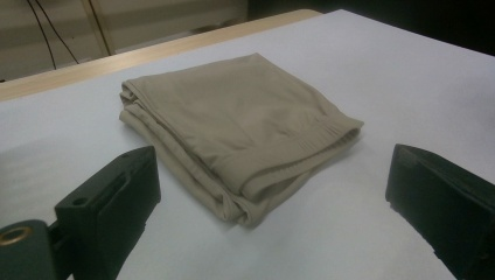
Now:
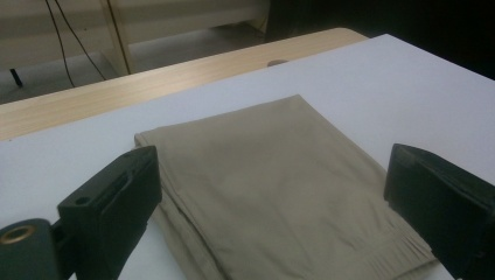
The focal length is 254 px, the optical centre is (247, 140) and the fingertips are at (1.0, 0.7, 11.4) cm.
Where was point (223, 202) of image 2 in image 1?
[191, 115]
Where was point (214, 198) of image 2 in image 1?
[183, 114]
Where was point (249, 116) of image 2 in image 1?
[213, 65]
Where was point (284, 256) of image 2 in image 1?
[233, 139]
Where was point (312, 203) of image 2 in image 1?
[259, 114]
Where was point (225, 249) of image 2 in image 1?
[190, 136]
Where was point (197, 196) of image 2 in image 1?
[171, 112]
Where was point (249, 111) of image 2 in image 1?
[213, 63]
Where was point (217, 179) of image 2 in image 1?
[187, 103]
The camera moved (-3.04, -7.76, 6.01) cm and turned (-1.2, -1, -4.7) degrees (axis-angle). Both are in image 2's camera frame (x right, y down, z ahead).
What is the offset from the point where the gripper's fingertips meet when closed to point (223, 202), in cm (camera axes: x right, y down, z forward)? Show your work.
Same point in image 1: (191, 115)
Lens distortion: small
Without the rotation = (191, 115) rotated by (1.2, 1, 4.7) degrees = (198, 105)
Shift in y = 105 - 202 = -97 px
Pixels from centre = 105 - 140 = -35 px
Depth = (focal length * move down - pixels from centre * move ahead) / shift = (254 * (-7.76) - (-35) * 6.01) / (-97) = (-1971.04 - (-210.35)) / (-97) = -1760.69 / (-97) = 18.2 cm
Right of the camera = (x - centre x) * depth / focal length = (223 - 247) * 18.2 / 254 = -1.7 cm
Down from the camera = (y - centre y) * depth / focal length = (202 - 140) * 18.2 / 254 = 4.4 cm
From the fingertips = (right, down, depth) - fingertips = (-1.7, 4.4, 18.2) - (1.0, 0.7, 11.4) = (-2.7, 3.7, 6.8) cm
If I closed now, would that point be between the fingertips? no
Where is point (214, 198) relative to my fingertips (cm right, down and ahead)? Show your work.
Same point in image 1: (183, 114)
Lens distortion: small
Without the rotation = (183, 114) rotated by (1.2, 1, 4.7) degrees = (190, 104)
Shift in y = 104 - 198 = -94 px
Pixels from centre = 104 - 140 = -36 px
Depth = (focal length * move down - pixels from centre * move ahead) / shift = (254 * (-7.76) - (-36) * 6.01) / (-94) = (-1971.04 - (-216.36)) / (-94) = -1754.68 / (-94) = 18.7 cm
Right of the camera = (x - centre x) * depth / focal length = (214 - 247) * 18.7 / 254 = -2.4 cm
Down from the camera = (y - centre y) * depth / focal length = (198 - 140) * 18.7 / 254 = 4.3 cm
From the fingertips = (right, down, depth) - fingertips = (-2.4, 4.3, 18.7) - (1.0, 0.7, 11.4) = (-3.4, 3.6, 7.3) cm
If I closed now, would that point be between the fingertips? no
